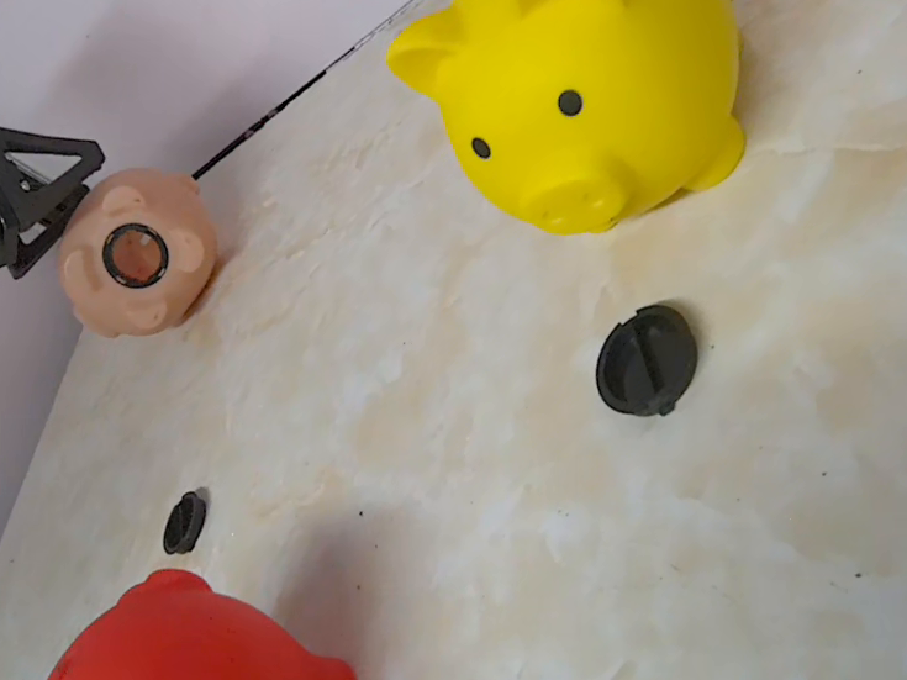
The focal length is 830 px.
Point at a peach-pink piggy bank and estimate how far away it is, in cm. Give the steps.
Position in the image: (136, 251)
Endpoints: (59, 252), (215, 252)
Span in pixels = 215 - 59 = 156 px
Physical span: about 10.8 cm
Depth = focal length * physical span / span in pixels = 830 * 10.8 / 156 = 57.5 cm
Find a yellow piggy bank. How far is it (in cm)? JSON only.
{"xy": [580, 54], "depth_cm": 24.7}
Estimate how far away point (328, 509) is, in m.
0.400
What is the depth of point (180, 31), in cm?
69.1
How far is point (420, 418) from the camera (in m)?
0.376
